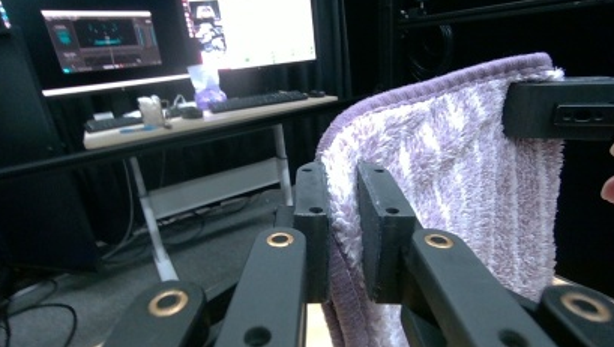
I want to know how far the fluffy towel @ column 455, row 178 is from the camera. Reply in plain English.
I'd estimate 5.2 inches.
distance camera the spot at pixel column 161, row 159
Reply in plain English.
It's roughly 71.3 inches from the lens.
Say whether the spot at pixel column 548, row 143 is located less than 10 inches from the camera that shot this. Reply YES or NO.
YES
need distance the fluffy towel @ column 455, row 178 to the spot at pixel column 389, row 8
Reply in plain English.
About 55.3 inches apart.
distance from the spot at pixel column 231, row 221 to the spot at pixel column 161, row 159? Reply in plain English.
Just about 21.7 inches.
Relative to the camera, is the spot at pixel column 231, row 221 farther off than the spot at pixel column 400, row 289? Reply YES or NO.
YES
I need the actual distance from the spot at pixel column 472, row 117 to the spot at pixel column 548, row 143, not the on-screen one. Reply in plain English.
approx 1.9 inches
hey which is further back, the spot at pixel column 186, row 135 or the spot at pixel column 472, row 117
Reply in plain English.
The spot at pixel column 186, row 135 is the more distant one.
